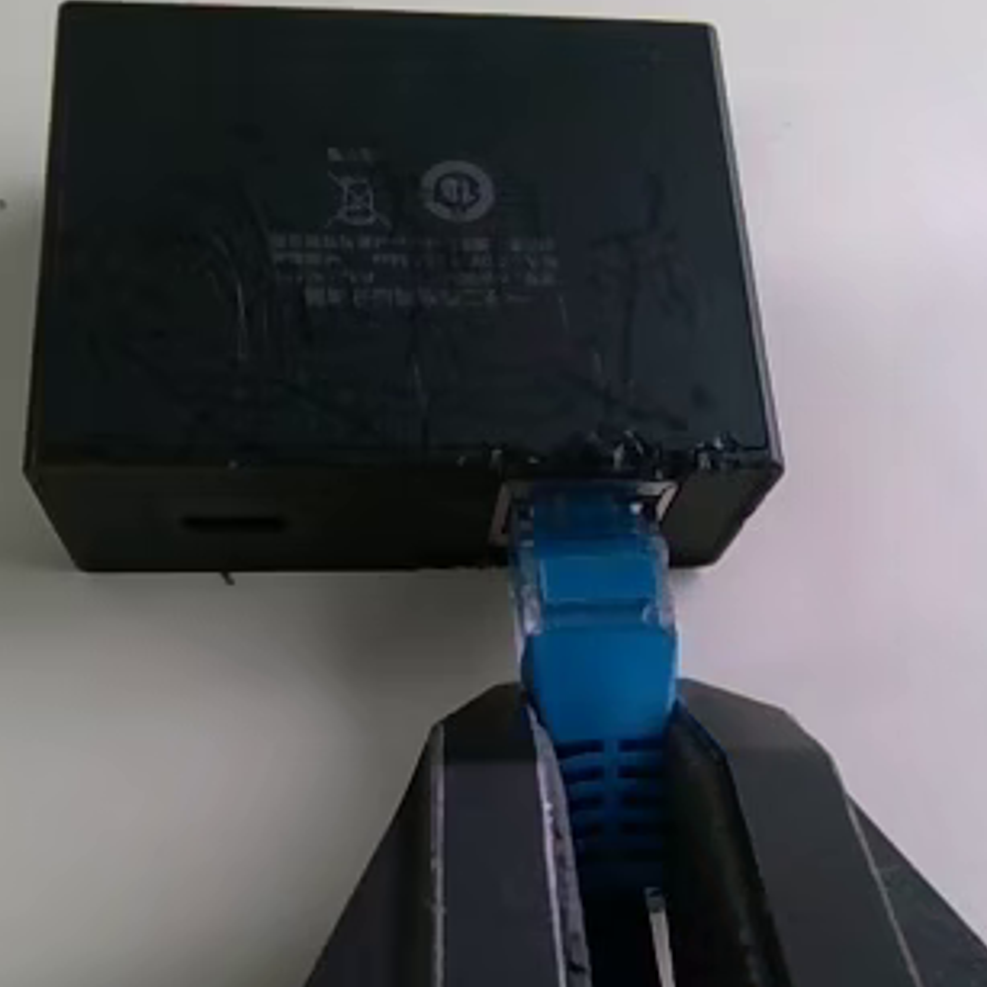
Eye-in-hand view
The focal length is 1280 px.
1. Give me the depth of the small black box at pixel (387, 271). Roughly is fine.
4 inches
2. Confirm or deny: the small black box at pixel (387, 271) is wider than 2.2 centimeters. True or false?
true
